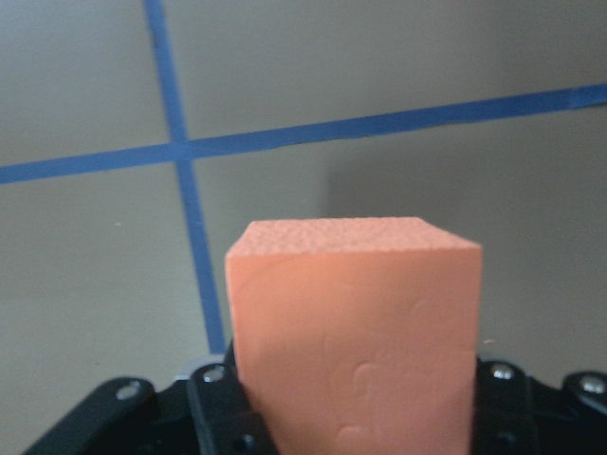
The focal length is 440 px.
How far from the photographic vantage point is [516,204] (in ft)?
0.71

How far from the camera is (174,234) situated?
23.7 cm

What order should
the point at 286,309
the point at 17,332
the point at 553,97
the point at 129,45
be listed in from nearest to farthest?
the point at 286,309 → the point at 553,97 → the point at 129,45 → the point at 17,332

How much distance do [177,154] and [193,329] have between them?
0.309ft

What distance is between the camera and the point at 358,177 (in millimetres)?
223

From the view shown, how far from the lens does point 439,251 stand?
0.10 meters

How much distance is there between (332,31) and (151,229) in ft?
0.46

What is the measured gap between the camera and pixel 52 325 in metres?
0.25

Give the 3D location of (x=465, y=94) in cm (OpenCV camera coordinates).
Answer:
(7.4, -6.3, 21.3)

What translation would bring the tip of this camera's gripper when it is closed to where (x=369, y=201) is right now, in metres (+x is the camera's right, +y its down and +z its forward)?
(0.018, -0.051, 0.065)

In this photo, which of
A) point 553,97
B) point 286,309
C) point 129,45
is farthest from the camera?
point 129,45

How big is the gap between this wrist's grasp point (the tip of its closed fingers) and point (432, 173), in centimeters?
10.0

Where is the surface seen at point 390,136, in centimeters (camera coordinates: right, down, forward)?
(3.9, -4.4, 21.9)

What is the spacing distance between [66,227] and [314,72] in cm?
15.8

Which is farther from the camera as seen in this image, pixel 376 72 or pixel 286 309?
pixel 376 72

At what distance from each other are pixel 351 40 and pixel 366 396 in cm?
17.1

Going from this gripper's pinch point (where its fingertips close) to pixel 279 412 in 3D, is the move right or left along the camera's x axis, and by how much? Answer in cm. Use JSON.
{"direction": "left", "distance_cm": 1.9}

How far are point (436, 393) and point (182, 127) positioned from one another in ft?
0.60

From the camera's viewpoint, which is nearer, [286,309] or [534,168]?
[286,309]

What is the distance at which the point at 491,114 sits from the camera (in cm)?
21.3

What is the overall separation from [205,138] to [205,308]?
90mm

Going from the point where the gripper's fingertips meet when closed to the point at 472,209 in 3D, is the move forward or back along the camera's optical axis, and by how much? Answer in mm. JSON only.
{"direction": "forward", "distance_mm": 59}

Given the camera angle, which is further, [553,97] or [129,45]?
[129,45]

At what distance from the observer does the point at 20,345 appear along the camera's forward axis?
0.836ft

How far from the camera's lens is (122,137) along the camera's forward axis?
23.5cm

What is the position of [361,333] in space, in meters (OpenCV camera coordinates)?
(0.012, 0.026, 0.107)

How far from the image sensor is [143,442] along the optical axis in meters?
0.10
